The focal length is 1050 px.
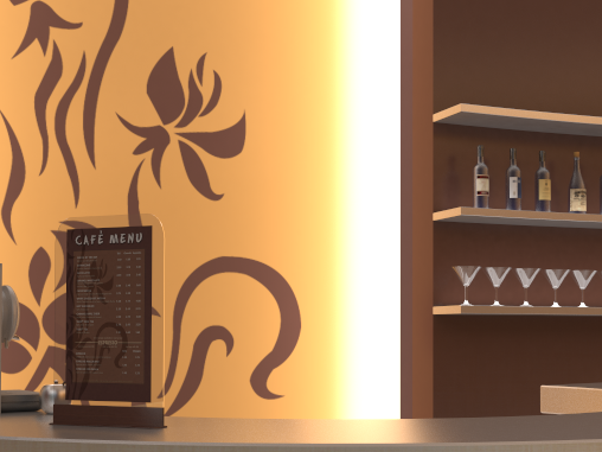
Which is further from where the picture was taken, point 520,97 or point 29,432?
point 520,97

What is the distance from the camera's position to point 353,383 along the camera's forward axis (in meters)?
5.32

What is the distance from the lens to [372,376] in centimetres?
538

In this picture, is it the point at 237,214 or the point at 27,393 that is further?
the point at 237,214

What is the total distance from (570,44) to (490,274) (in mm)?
1241

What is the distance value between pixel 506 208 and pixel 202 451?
10.5ft

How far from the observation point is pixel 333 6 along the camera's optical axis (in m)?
5.46

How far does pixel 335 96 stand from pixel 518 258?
4.23ft

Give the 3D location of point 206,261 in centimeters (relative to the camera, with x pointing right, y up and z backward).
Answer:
(-44, -17, -499)

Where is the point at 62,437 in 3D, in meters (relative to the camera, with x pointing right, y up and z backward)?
(-0.42, -0.37, -1.84)

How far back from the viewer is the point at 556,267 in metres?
4.91

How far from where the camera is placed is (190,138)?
5.01 meters

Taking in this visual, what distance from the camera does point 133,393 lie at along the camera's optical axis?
80.7 inches

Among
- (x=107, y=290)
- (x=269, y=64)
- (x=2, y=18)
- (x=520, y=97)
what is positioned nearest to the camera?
(x=107, y=290)

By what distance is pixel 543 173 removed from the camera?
4.76 meters

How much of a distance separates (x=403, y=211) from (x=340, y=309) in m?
1.13

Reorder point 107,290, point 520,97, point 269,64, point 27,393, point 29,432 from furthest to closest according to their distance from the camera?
point 269,64 > point 520,97 > point 27,393 > point 107,290 > point 29,432

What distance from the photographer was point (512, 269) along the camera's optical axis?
15.5 ft

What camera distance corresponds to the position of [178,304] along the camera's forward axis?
16.1 ft

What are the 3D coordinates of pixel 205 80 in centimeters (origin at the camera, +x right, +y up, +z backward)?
(-45, 68, -508)

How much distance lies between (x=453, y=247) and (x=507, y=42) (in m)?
1.01

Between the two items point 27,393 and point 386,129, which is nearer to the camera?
point 27,393

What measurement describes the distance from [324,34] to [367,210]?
2.99 feet
